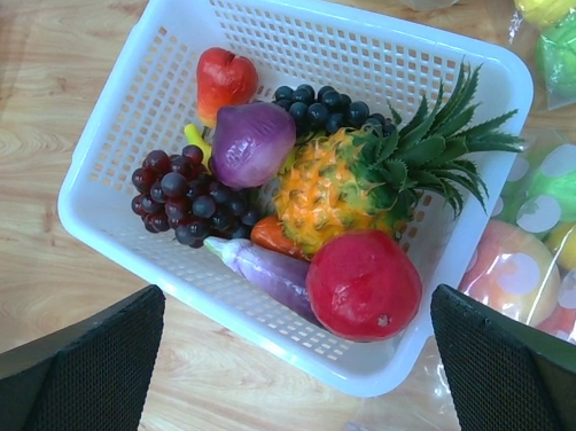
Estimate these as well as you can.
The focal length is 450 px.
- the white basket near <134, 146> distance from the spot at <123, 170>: 2.7 centimetres
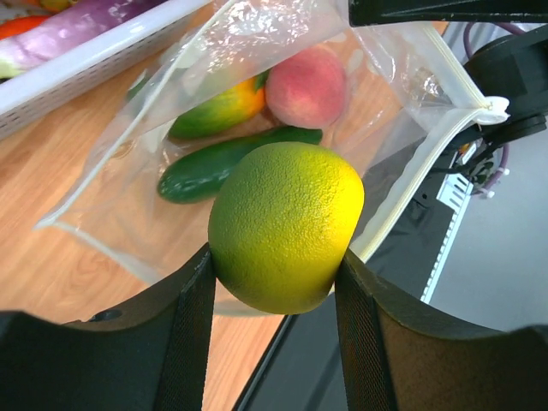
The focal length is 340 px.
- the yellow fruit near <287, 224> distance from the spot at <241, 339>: 22.3 centimetres
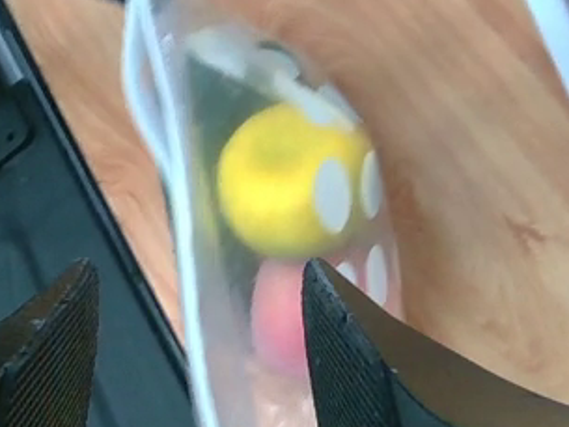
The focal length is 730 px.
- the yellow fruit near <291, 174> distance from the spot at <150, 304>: 20.0 centimetres
